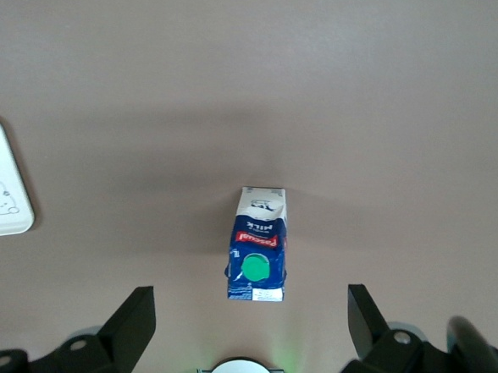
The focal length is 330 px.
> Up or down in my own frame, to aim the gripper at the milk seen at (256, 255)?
down
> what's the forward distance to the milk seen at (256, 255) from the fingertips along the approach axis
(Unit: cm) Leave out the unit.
23.3
